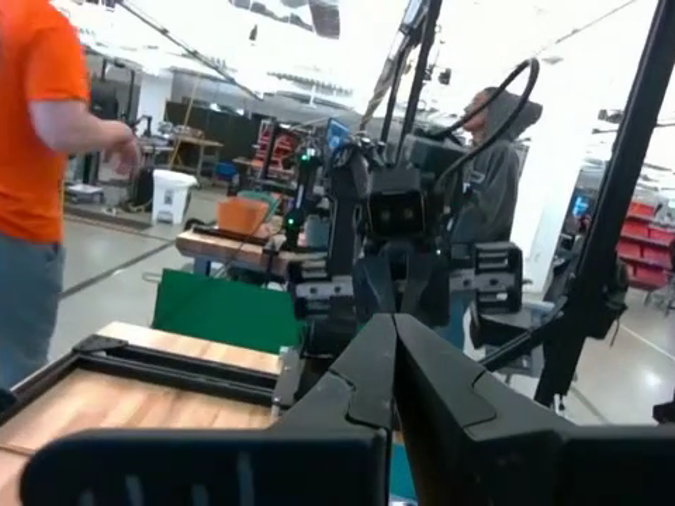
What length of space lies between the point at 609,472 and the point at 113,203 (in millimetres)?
6226

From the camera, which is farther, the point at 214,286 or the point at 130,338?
the point at 214,286

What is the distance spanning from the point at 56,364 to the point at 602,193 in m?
0.84

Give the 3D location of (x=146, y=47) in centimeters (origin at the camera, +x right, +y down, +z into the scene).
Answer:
(-214.3, -232.1, 517.9)

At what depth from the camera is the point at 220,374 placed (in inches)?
29.75

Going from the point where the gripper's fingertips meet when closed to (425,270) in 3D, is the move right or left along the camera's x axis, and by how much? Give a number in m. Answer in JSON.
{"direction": "right", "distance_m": 0.051}

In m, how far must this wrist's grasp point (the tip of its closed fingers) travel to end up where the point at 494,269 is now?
0.27

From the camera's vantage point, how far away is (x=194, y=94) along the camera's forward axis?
5.24 m

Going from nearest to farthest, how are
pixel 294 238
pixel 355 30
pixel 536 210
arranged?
pixel 294 238 → pixel 536 210 → pixel 355 30

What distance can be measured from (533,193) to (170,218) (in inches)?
153.86

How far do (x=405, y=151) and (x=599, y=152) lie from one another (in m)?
5.01

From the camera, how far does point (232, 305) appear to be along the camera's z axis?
5.661ft

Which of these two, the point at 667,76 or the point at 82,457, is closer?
the point at 82,457

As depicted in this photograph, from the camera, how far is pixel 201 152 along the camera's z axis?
533.6cm

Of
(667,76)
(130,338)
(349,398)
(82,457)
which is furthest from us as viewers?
(130,338)

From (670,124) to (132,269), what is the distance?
205.46 inches

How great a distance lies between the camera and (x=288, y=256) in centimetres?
178.0

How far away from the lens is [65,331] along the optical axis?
8.707 ft

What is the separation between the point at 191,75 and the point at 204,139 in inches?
28.77

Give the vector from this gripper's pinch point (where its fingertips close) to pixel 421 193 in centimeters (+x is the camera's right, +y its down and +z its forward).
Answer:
(5.1, -6.6, 24.0)

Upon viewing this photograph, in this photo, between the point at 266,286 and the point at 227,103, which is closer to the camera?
the point at 266,286

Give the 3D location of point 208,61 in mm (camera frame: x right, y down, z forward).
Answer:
(-1420, -2123, 5076)

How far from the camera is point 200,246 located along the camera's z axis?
175.0cm

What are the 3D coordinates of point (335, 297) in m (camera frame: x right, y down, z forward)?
(-0.002, 0.037, 0.377)

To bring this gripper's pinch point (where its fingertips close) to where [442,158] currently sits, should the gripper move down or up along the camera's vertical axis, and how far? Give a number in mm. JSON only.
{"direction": "up", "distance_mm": 103}

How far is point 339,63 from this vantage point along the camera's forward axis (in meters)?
4.91

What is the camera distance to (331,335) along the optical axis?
0.66m
